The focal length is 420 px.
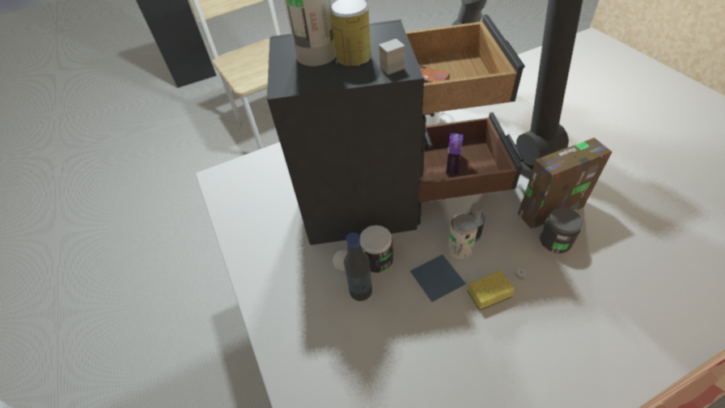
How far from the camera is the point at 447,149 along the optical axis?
1238 mm

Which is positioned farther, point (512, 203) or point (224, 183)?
point (224, 183)

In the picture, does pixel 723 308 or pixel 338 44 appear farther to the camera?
pixel 723 308

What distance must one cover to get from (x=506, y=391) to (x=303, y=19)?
871 mm

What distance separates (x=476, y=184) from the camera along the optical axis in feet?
3.577

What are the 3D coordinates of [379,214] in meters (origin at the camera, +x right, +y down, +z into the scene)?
(0.044, 0.029, 1.113)

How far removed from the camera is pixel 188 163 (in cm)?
244.2

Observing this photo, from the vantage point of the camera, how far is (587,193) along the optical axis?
1.142 m

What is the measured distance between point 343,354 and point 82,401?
50.18 inches

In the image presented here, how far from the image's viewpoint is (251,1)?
220.7cm

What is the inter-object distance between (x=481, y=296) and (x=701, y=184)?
796 mm

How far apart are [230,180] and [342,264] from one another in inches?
21.15

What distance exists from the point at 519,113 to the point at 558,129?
295 mm

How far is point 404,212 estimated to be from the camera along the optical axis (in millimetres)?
1119

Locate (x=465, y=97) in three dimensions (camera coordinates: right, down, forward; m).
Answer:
(0.217, -0.224, 0.874)

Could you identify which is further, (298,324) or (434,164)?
(434,164)

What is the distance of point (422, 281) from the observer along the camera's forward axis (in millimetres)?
1072

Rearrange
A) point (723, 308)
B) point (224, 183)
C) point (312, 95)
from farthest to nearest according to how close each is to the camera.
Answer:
point (224, 183) → point (723, 308) → point (312, 95)

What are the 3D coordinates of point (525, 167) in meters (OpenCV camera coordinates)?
(0.497, -0.110, 1.266)

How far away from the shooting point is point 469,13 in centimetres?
129.9

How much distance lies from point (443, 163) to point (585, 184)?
1.226ft

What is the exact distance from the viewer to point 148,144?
2582 mm

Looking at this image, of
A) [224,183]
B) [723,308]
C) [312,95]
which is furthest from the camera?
[224,183]
